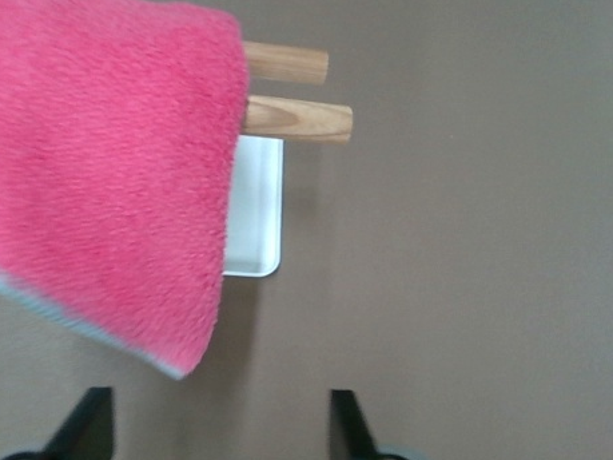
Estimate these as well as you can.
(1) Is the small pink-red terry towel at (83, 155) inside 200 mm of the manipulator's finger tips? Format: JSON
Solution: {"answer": true}
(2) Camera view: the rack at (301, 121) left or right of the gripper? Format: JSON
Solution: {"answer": "right"}
